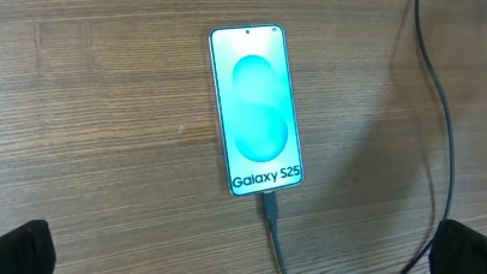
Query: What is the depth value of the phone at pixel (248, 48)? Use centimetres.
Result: 34.4 centimetres.
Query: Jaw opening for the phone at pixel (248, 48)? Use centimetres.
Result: 7.0 centimetres.
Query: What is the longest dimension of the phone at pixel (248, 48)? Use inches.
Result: 5.7 inches.
